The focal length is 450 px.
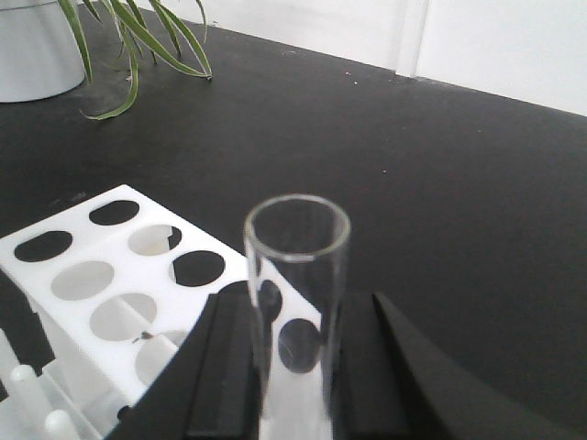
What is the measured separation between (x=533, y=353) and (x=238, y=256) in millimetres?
204

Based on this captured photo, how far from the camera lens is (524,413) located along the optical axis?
6.7 centimetres

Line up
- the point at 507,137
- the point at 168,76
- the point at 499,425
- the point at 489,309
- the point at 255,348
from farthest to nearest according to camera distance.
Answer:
1. the point at 168,76
2. the point at 507,137
3. the point at 489,309
4. the point at 255,348
5. the point at 499,425

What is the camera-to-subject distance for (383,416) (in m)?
0.08

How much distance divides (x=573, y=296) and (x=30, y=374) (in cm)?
34.4

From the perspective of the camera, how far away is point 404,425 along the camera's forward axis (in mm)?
76

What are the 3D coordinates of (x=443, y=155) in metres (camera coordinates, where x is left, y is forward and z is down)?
(-0.166, 0.506, -0.056)

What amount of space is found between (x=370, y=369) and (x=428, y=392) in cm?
1.9

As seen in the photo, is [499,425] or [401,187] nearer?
[499,425]

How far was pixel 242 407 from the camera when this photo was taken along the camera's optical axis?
7.8 centimetres

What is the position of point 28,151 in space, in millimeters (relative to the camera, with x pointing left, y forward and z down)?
(284, 489, -58)

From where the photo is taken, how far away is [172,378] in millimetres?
84

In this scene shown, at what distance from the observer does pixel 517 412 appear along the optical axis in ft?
0.22

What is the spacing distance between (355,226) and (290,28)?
0.52 meters

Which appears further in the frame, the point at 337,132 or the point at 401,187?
the point at 337,132

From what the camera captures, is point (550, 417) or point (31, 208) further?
point (31, 208)

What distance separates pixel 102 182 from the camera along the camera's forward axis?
1.463 feet

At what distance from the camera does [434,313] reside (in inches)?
12.44

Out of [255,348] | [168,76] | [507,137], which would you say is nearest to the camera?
[255,348]

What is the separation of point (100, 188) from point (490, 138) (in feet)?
1.43

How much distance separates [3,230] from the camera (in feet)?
1.25

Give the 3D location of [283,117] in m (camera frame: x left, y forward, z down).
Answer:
(0.013, 0.581, -0.113)

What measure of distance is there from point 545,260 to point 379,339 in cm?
32.1
